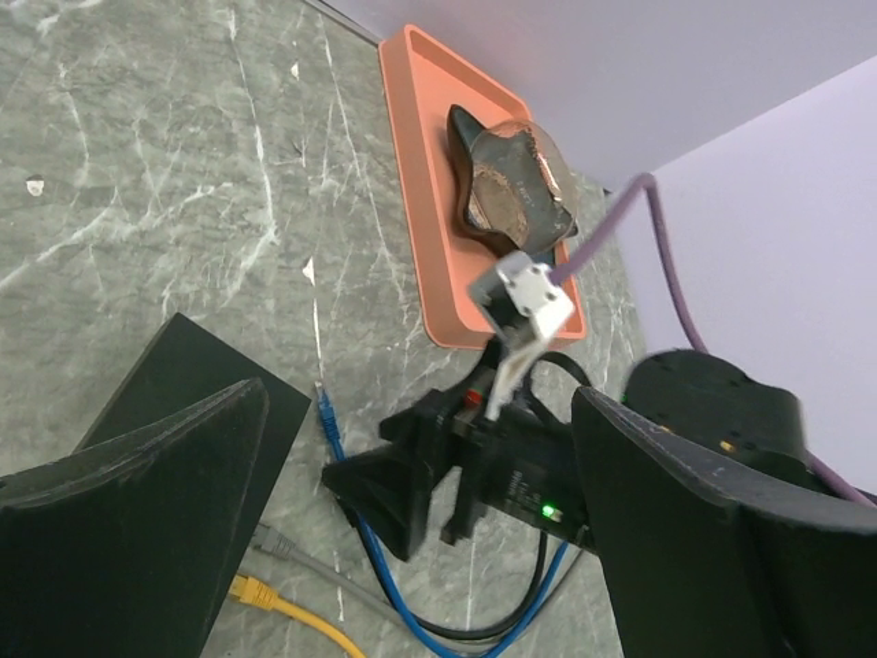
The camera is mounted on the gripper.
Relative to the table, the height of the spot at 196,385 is 1.0 in.
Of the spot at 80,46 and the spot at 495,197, the spot at 80,46 is lower.
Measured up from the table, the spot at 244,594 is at 0.6 in.
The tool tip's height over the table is 8.5 in.
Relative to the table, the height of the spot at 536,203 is 1.8 in.
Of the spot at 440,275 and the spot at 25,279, the spot at 25,279 is lower.
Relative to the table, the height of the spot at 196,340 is 1.0 in.
